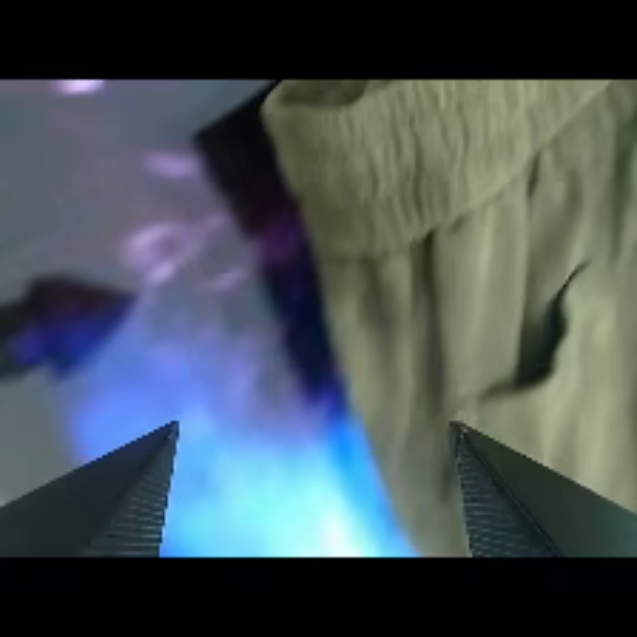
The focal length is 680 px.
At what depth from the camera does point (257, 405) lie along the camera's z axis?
0.28 m

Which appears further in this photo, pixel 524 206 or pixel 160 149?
pixel 524 206

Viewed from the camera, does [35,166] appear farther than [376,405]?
No

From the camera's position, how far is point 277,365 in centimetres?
28.4

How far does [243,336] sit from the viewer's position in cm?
27.4

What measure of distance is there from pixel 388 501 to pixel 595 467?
0.507 feet

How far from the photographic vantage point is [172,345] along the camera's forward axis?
0.26 metres

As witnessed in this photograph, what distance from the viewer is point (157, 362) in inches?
10.13

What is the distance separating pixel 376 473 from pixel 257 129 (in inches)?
6.40

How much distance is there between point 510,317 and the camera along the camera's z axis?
34.3 centimetres

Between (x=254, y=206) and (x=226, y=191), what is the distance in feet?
0.04

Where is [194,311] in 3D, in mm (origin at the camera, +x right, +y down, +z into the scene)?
(-39, -7, 263)

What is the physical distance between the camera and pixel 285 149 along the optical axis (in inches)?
10.70

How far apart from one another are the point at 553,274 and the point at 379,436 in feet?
0.44

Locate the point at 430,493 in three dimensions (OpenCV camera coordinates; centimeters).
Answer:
(6.6, 8.1, 33.8)

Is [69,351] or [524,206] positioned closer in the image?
[69,351]

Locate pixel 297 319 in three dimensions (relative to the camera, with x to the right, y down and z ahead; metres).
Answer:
(0.000, -0.004, 0.286)

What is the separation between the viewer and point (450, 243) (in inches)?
12.36

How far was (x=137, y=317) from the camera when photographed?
0.826 ft

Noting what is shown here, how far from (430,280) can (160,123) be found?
5.57 inches

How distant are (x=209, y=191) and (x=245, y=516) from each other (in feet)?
0.44
